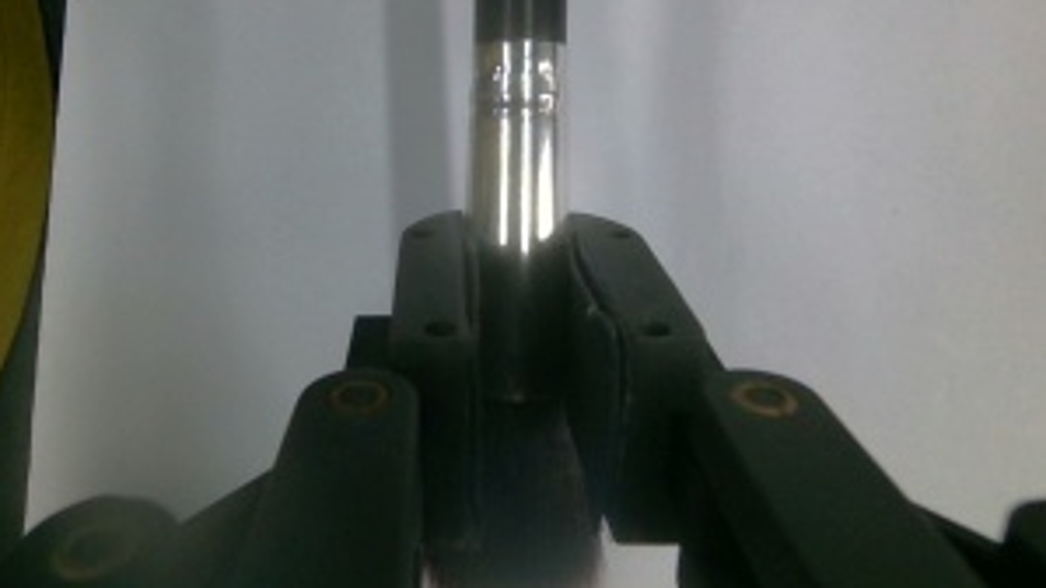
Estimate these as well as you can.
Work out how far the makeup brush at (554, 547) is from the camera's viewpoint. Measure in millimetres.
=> 89
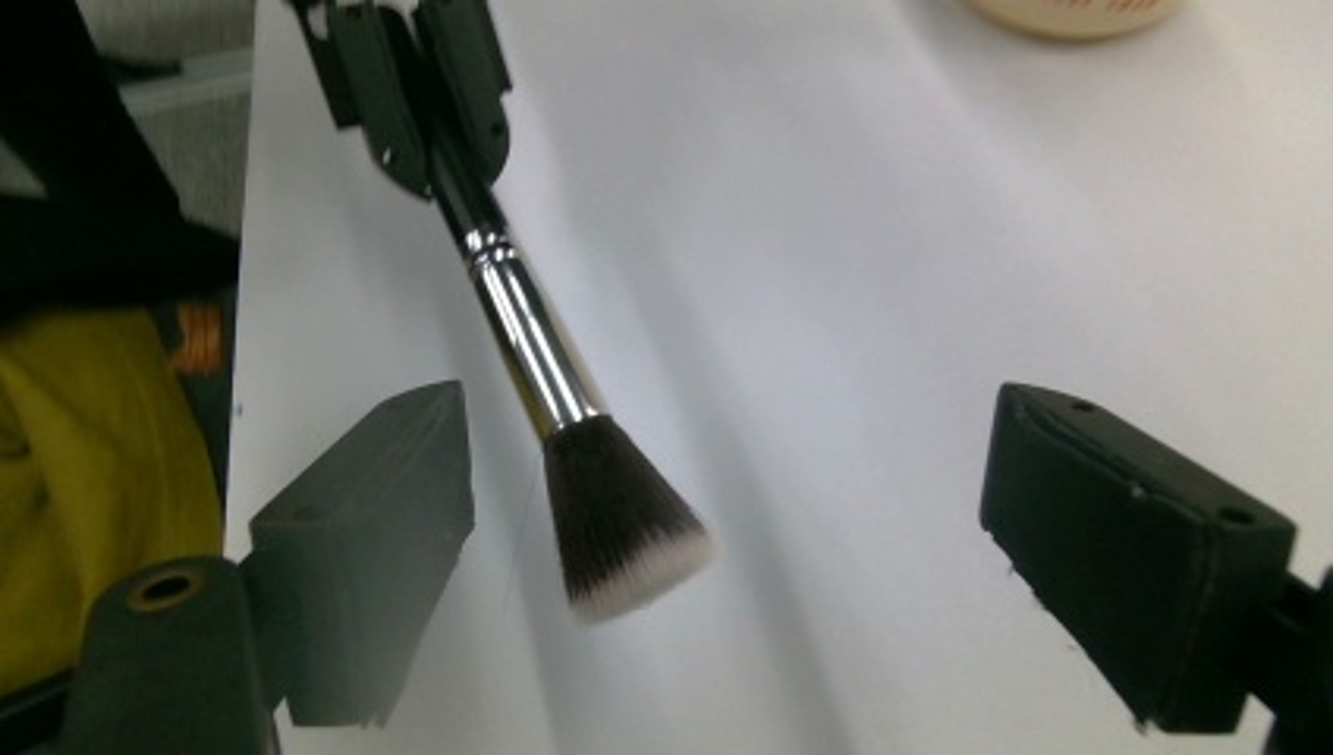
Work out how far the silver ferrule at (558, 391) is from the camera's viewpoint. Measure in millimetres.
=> 122
